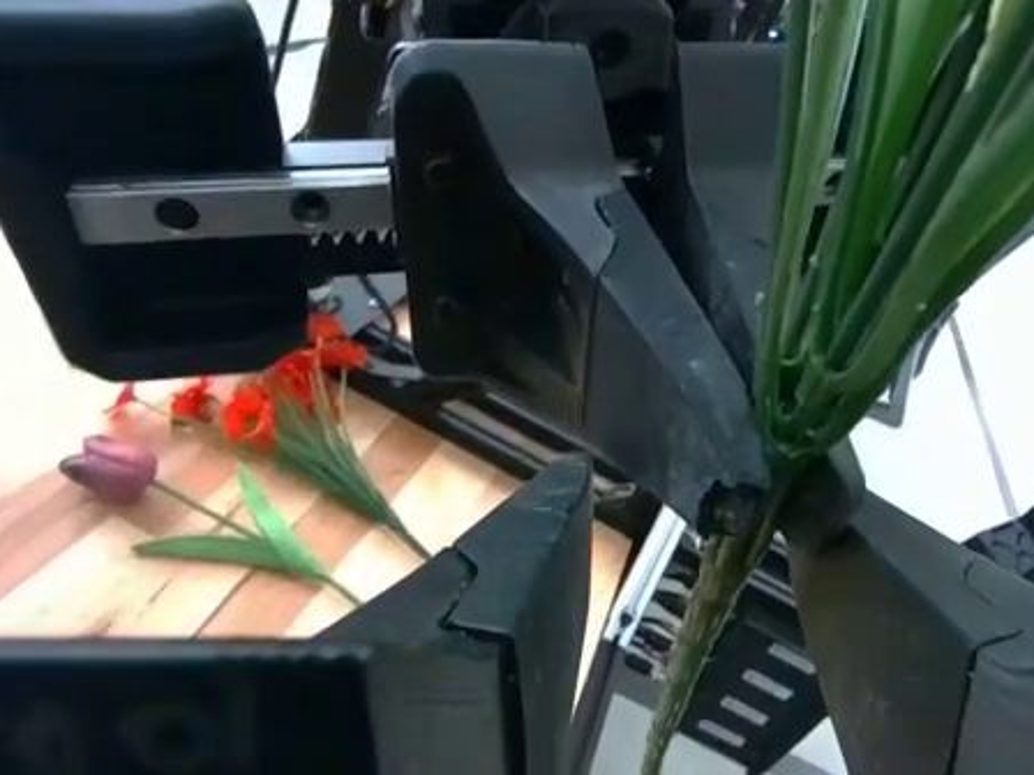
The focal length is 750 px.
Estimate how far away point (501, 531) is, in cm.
7.9
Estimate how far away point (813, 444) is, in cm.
8.6
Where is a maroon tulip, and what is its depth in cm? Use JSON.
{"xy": [114, 467], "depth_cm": 45.3}
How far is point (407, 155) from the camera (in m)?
0.12
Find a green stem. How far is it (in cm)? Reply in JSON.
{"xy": [238, 529], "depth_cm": 48.4}
